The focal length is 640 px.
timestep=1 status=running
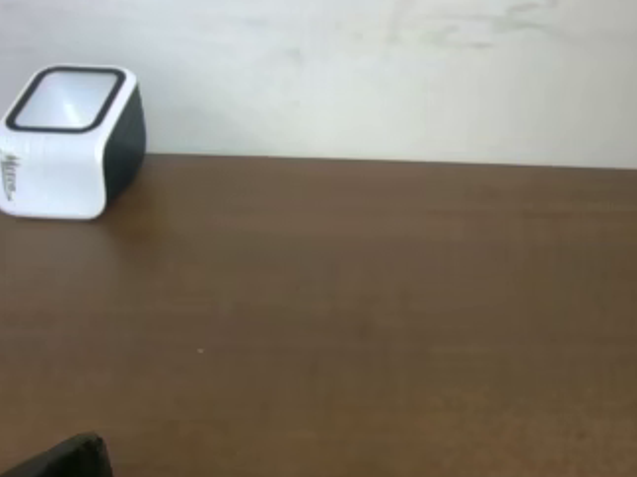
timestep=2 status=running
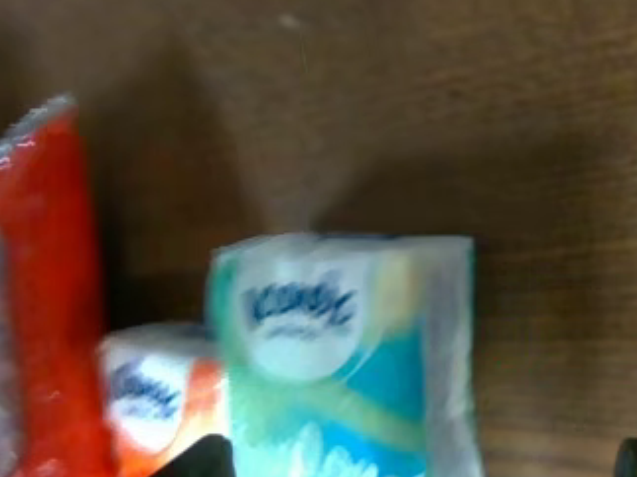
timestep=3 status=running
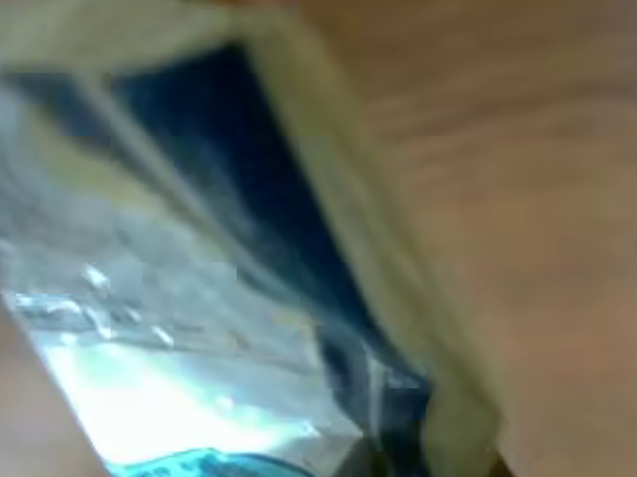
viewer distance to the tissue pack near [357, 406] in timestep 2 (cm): 11.4
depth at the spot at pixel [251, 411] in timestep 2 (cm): 13.0
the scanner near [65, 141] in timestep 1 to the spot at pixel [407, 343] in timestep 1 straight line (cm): 30.6
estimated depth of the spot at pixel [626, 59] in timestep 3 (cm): 16.3
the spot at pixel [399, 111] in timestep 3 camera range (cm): 19.9
